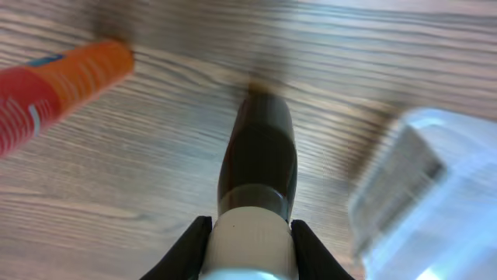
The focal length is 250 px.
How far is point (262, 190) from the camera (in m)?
0.10
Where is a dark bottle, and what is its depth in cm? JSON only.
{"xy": [258, 177], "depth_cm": 10.1}
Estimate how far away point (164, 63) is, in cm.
16.9
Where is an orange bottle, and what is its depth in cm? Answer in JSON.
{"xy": [47, 86], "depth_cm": 10.4}
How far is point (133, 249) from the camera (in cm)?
27.5
